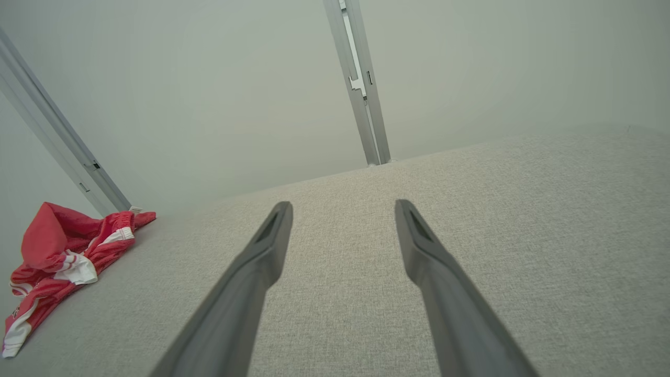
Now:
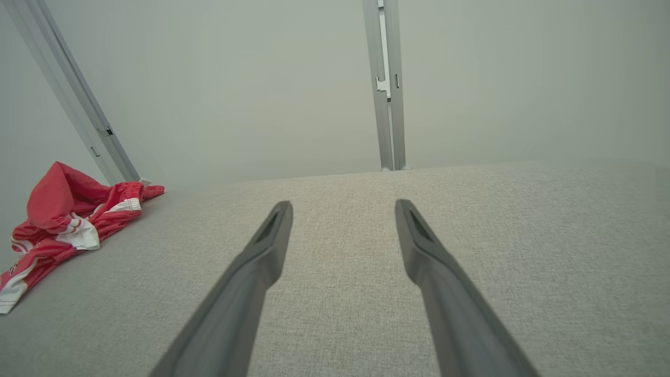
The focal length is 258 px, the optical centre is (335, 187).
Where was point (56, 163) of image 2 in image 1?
[45, 204]
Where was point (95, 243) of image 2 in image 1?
[93, 276]
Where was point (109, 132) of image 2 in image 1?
[96, 166]
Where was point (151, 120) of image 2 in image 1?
[136, 148]
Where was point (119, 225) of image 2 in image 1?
[114, 255]
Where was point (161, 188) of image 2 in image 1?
[152, 214]
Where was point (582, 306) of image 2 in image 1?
[557, 270]
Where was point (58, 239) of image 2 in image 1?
[56, 277]
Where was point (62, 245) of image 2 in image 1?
[60, 283]
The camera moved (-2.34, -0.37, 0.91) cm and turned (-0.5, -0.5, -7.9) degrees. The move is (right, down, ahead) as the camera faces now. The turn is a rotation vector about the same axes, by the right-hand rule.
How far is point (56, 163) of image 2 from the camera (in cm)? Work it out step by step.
Same point in image 1: (45, 204)
Lens distortion: too large to triangulate
Depth: about 42.7 cm
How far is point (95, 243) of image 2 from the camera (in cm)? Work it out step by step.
Same point in image 1: (93, 276)
Lens distortion: too large to triangulate
Depth: about 41.1 cm
